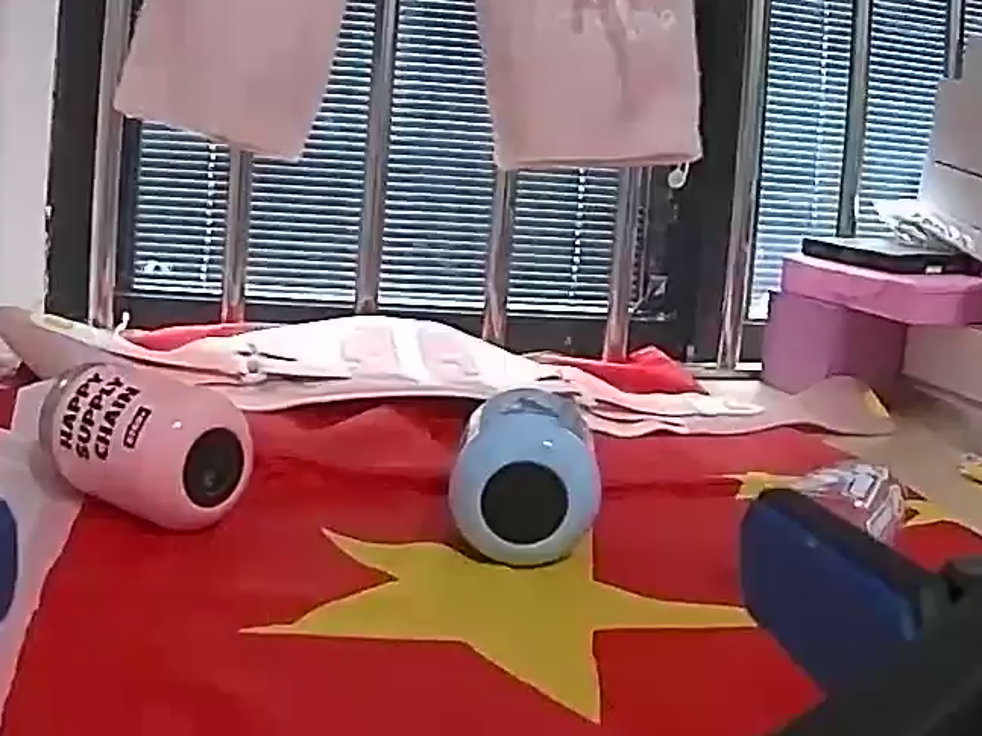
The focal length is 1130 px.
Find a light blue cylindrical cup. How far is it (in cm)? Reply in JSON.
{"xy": [527, 471], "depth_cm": 58.4}
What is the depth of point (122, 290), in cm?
117.6
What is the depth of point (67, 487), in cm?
66.4
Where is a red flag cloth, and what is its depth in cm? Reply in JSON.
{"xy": [316, 650], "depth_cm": 47.0}
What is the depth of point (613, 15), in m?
1.03
